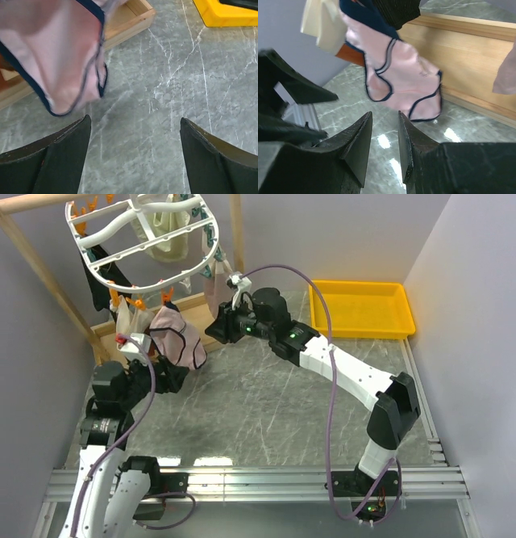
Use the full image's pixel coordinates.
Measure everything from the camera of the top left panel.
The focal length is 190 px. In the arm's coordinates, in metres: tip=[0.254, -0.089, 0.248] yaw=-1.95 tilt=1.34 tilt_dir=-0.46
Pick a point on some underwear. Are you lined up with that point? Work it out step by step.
Underwear: at (50, 43)
Where the gripper would land, going straight down: (98, 160)
Gap right in the image ≈ -0.079 m
Gap up in the image ≈ 0.073 m
Image right, in the arm's axes = (cos(yaw), sin(yaw)) = (cos(-1.95), sin(-1.95)) = (-0.370, -0.929)
Image up, in the arm's axes = (-sin(yaw), cos(yaw)) = (0.929, -0.370)
Move = gap right · image right + gap up · image up = -0.079 · (-0.370, -0.929) + 0.073 · (0.929, -0.370) = (0.097, 0.046) m
New position = tip + move = (0.254, -0.089) + (0.097, 0.046) = (0.351, -0.043) m
Length of the move = √(0.097² + 0.046²) = 0.107 m
Lined up (within 0.02 m)? 0.107 ≥ 0.02, so no
